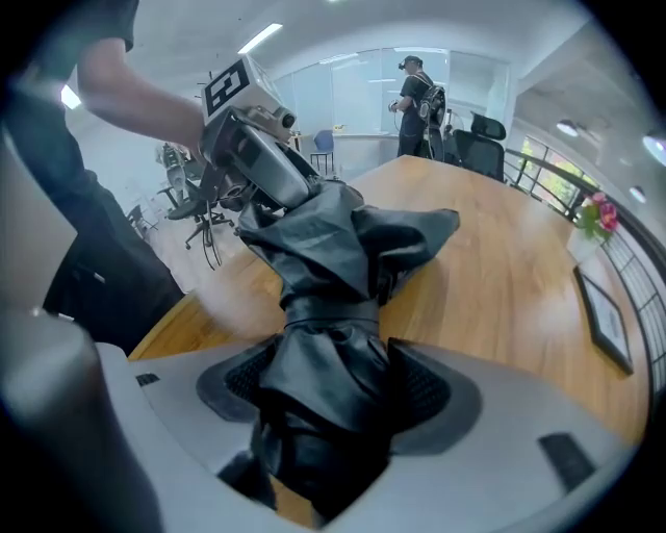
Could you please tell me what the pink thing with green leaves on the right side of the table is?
It is a pink flower in a white vase.
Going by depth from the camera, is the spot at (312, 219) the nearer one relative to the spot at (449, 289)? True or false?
True.
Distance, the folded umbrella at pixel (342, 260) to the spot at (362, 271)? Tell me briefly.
Roughly 1.5 centimetres.
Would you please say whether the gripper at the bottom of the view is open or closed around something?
Closed around something
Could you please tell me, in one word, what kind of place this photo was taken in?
Office
